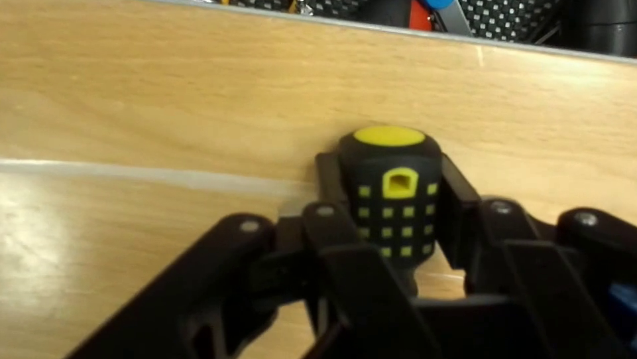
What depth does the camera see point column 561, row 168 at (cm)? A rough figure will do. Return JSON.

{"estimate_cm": 18}

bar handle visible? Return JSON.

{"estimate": false}

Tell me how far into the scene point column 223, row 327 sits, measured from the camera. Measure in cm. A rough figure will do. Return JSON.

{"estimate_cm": 10}

